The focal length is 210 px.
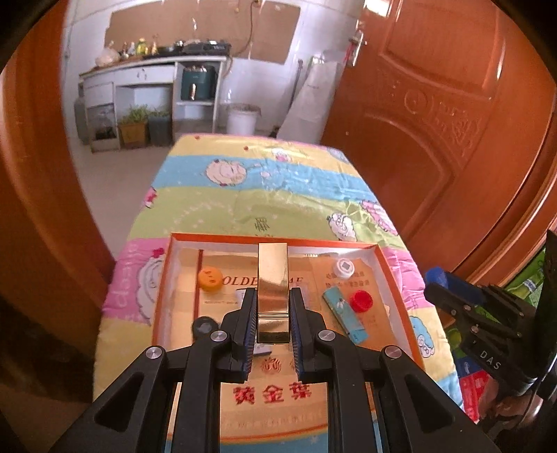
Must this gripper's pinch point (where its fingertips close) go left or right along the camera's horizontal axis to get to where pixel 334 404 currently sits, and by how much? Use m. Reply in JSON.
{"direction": "right", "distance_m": 0.018}

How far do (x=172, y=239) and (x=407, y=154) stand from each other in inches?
28.46

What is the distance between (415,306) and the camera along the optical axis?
0.28m

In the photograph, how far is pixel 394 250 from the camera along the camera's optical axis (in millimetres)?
360

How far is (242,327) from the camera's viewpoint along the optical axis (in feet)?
0.28

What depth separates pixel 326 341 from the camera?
7.6 centimetres

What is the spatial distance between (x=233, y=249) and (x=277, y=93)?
196.1 cm

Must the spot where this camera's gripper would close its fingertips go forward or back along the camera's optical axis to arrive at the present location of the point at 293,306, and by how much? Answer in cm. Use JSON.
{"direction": "back", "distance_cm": 2.8}

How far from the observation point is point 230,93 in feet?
5.23

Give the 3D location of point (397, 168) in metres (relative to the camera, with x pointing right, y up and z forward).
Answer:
(0.429, 0.245, 0.640)

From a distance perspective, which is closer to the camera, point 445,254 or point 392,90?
point 445,254

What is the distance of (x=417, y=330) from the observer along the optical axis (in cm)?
25.4

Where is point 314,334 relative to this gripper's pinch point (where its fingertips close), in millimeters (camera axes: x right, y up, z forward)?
(17, -6, -47)

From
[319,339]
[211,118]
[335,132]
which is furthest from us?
[211,118]

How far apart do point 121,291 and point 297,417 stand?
0.24 metres

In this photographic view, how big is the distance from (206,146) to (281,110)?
1661 millimetres

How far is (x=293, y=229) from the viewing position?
0.34m

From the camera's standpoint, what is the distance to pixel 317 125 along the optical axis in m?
1.29

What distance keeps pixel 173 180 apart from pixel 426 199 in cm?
70.1

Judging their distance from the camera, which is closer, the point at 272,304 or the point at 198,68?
the point at 272,304

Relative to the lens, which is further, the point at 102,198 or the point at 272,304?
the point at 102,198

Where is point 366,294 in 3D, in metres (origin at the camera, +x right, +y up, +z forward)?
(0.125, -0.077, 0.269)

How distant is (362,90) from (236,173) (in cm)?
69.1

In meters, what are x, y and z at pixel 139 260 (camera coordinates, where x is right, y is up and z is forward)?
(-0.181, -0.029, 0.245)

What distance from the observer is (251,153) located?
494 millimetres

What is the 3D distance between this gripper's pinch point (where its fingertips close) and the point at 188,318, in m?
0.14

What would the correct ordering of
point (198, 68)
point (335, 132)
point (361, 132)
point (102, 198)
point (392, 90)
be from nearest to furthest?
1. point (392, 90)
2. point (361, 132)
3. point (335, 132)
4. point (102, 198)
5. point (198, 68)
